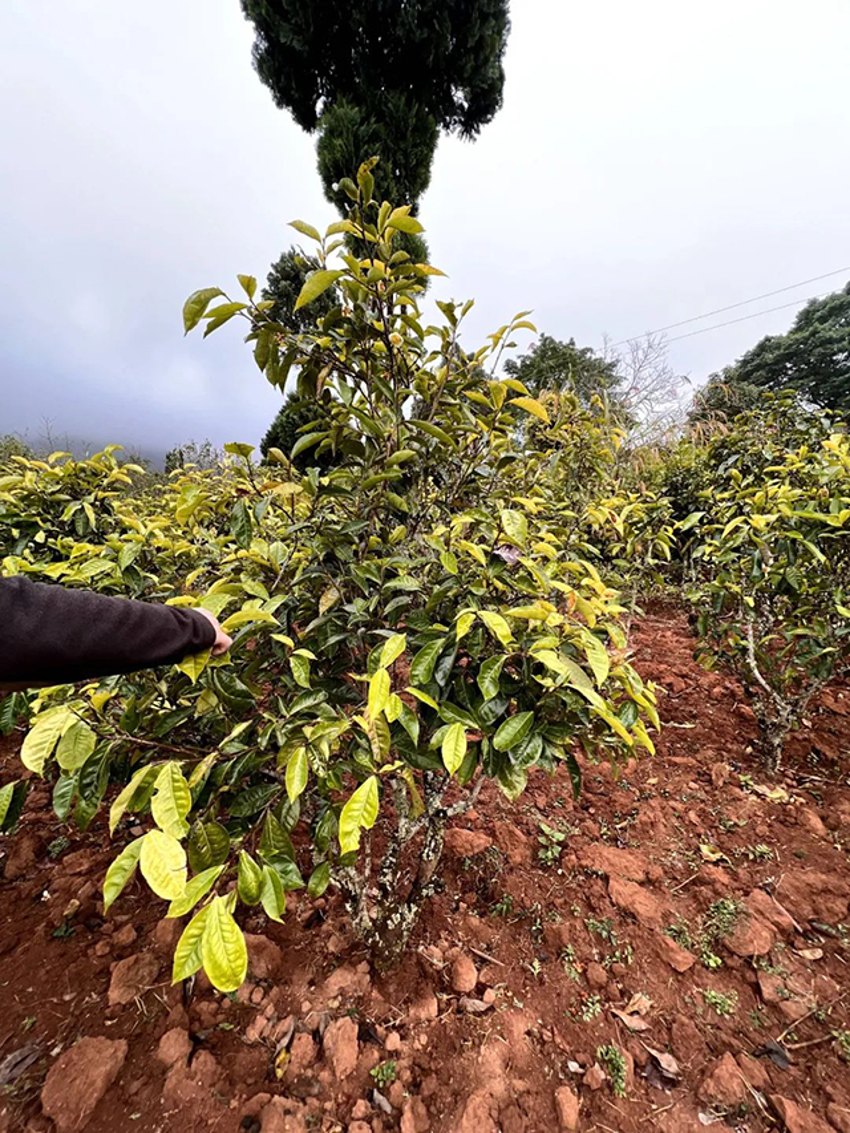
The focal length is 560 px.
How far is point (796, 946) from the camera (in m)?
1.241
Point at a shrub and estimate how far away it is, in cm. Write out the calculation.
Pixel: (349, 624)
Edge pixels: (217, 983), (469, 306)
Apparent size = sqrt((469 - 217)^2 + (983 - 306)^2) = 722 px
True size ≈ 130.7 cm
Distance from the camera = focal length * true size / apparent size = 560 * 130.7 / 722 = 101.4 cm
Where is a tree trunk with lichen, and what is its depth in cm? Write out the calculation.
Pixel: (393, 879)
Edge pixels: (372, 959), (444, 780)
Apparent size = sqrt((444 - 372)^2 + (959 - 780)^2) = 193 px
True size ≈ 42.2 cm
Distance from the camera = focal length * true size / apparent size = 560 * 42.2 / 193 = 122.4 cm
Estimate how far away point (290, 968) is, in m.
1.177
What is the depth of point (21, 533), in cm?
162.9
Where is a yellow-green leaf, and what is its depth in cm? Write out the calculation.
Pixel: (223, 949)
Edge pixels: (217, 897), (229, 991)
Apparent size = sqrt((229 - 217)^2 + (991 - 897)^2) = 95 px
True size ≈ 10.9 cm
Distance from the camera = focal length * true size / apparent size = 560 * 10.9 / 95 = 64.3 cm
